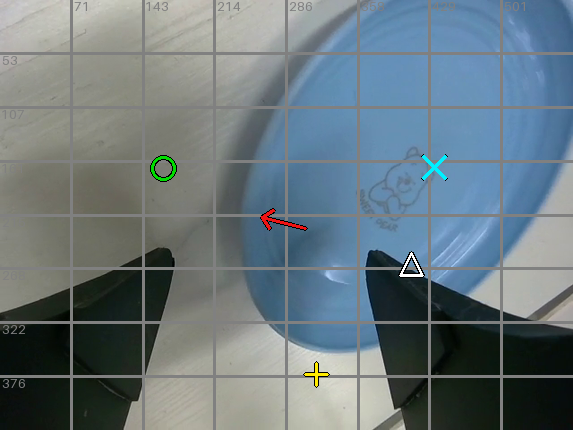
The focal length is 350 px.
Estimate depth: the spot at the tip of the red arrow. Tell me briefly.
The camera is 6.5 inches from the spot at the tip of the red arrow.

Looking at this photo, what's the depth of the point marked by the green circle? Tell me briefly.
Roughly 5.5 inches.

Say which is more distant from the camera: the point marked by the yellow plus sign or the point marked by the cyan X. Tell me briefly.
The point marked by the yellow plus sign, by depth.

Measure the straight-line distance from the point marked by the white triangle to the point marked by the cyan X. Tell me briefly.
Roughly 2.6 inches.

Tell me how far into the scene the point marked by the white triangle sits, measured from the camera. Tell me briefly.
About 9.1 inches.

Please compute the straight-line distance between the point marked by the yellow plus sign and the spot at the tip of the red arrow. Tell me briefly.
Around 6.0 inches, point to point.

